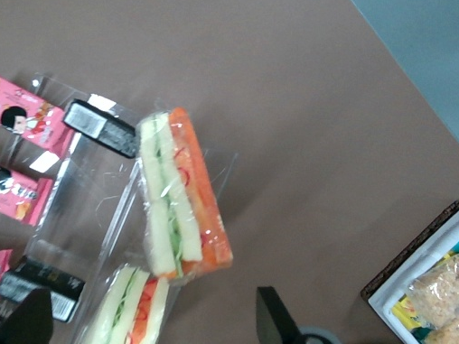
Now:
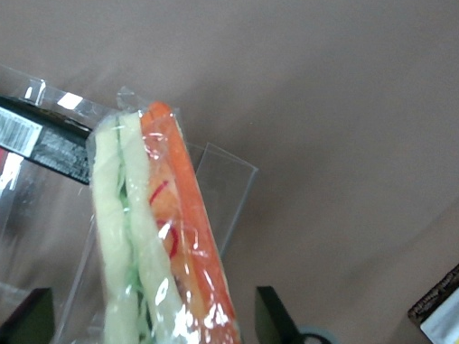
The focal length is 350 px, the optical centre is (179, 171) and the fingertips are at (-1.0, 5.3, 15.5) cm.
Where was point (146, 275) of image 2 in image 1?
[172, 192]
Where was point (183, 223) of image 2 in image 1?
[193, 169]
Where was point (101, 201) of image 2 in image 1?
[146, 157]
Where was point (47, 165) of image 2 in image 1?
[107, 144]
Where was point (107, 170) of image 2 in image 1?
[148, 142]
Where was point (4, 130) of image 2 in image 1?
[83, 120]
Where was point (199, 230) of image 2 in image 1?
[201, 173]
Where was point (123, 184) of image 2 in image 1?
[158, 150]
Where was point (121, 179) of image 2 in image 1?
[157, 147]
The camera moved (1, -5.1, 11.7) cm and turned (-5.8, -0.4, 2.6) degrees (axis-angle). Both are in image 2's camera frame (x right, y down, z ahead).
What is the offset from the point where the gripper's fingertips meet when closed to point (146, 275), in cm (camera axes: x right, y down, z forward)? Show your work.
Same point in image 1: (172, 192)
Lens distortion: small
Corrected for the turn = (172, 192) rotated by (5.8, 0.4, -2.6) degrees = (175, 157)
Disparity in y = 157 - 275 = -118 px
Pixels from centre = 157 - 171 = -14 px
Depth = (focal length * move down - pixels from centre * move ahead) / disparity = (350 * (-5.1) - (-14) * 11.7) / (-118) = (-1785 - (-163.8)) / (-118) = -1621.2 / (-118) = 13.7 cm
Right of the camera = (x - centre x) * depth / focal length = (146 - 179) * 13.7 / 350 = -1.3 cm
Down from the camera = (y - centre y) * depth / focal length = (275 - 171) * 13.7 / 350 = 4.1 cm
From the fingertips = (right, down, depth) - fingertips = (-1.3, 4.1, 13.7) - (-1.0, 5.3, 15.5) = (-0.3, -1.2, -1.8) cm
Between the fingers? maybe
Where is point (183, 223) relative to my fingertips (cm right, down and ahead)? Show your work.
Same point in image 1: (193, 169)
Lens distortion: small
Corrected for the turn = (193, 169) rotated by (5.8, 0.4, -2.6) degrees = (195, 133)
Disparity in y = 133 - 223 = -90 px
Pixels from centre = 133 - 171 = -38 px
Depth = (focal length * move down - pixels from centre * move ahead) / disparity = (350 * (-5.1) - (-38) * 11.7) / (-90) = (-1785 - (-444.6)) / (-90) = -1340.4 / (-90) = 14.9 cm
Right of the camera = (x - centre x) * depth / focal length = (183 - 179) * 14.9 / 350 = 0.2 cm
Down from the camera = (y - centre y) * depth / focal length = (223 - 171) * 14.9 / 350 = 2.2 cm
From the fingertips = (right, down, depth) - fingertips = (0.2, 2.2, 14.9) - (-1.0, 5.3, 15.5) = (1.2, -3.1, -0.6) cm
Between the fingers? no
